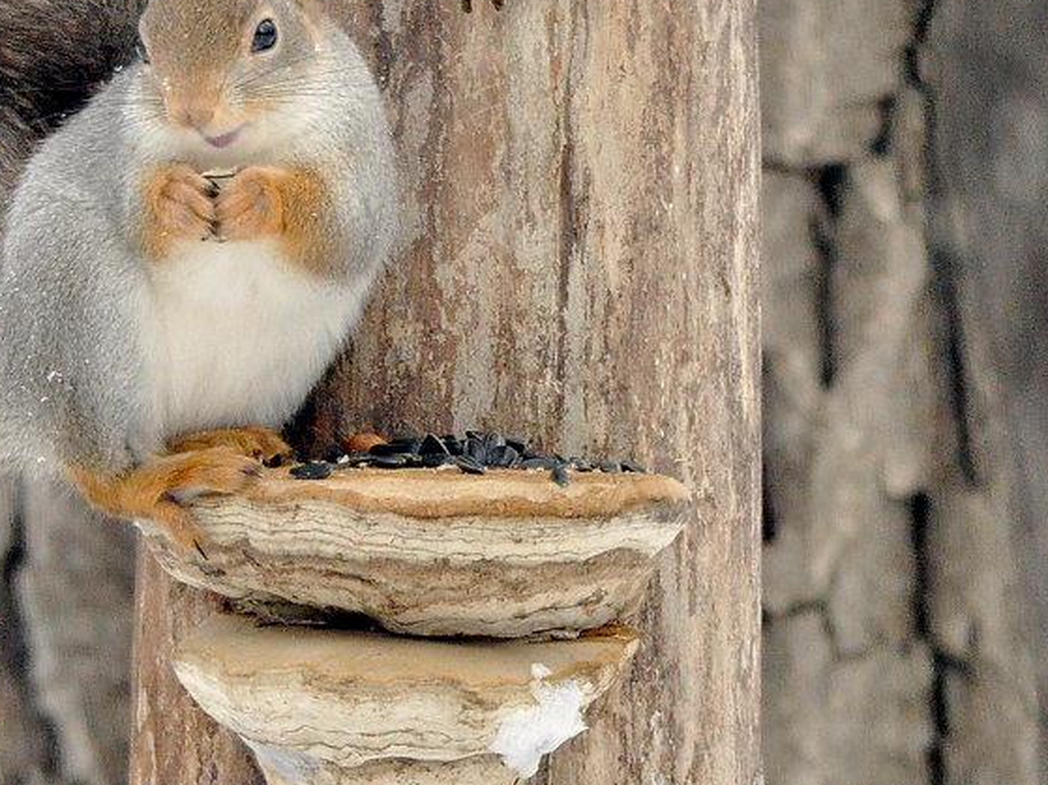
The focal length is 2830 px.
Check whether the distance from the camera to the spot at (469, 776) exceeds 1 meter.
nope
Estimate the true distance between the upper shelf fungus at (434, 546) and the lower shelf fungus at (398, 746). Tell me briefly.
0.059 meters
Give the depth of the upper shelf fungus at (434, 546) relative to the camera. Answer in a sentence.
That's 0.773 meters.
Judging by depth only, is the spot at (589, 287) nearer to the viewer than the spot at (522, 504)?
nope
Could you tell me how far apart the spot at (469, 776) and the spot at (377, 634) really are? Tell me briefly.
About 0.049 meters, straight-line.
